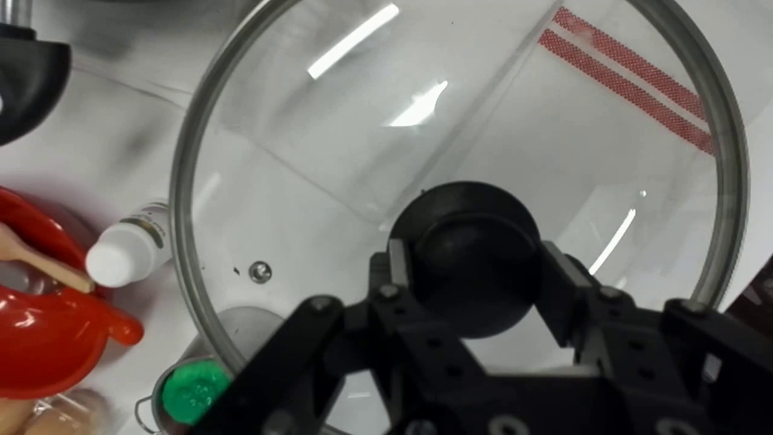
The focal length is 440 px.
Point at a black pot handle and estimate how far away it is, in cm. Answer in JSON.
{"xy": [30, 85], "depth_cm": 19.3}
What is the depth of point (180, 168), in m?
0.197
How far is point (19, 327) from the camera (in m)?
0.320
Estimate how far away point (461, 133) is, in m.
0.294
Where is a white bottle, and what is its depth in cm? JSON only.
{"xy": [124, 254], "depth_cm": 26.4}
